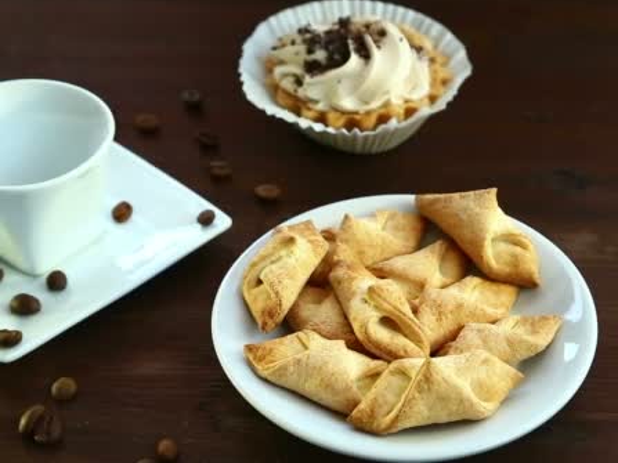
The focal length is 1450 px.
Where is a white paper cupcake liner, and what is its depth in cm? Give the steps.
Location: (331, 15)
Endpoints: (239, 62), (466, 76)
Size in the image = sqrt((466 - 239)^2 + (76 - 62)^2) = 227 px
Actual size ≈ 9.2 cm
Distance from the camera = focal length * actual size / size in the image = 1450 * 9.2 / 227 = 58.8 cm
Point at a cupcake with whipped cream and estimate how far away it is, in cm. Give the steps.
Location: (353, 71)
Endpoints: (239, 68), (469, 73)
Size in the image = sqrt((469 - 239)^2 + (73 - 68)^2) = 230 px
Actual size ≈ 8.9 cm
Distance from the camera = focal length * actual size / size in the image = 1450 * 8.9 / 230 = 56.1 cm
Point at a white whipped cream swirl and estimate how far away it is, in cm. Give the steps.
Location: (356, 73)
Endpoints: (271, 75), (427, 71)
Size in the image = sqrt((427 - 271)^2 + (75 - 71)^2) = 156 px
Actual size ≈ 6.0 cm
Distance from the camera = focal length * actual size / size in the image = 1450 * 6.0 / 156 = 55.8 cm
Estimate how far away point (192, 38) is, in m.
0.621
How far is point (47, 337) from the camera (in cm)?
46.9
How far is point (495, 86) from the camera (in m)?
0.609
